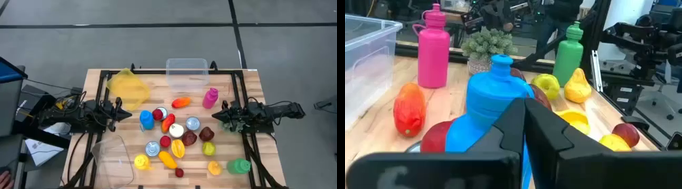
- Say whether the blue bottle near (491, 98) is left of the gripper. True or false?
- true
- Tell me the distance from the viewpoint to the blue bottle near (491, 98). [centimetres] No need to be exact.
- 12 cm
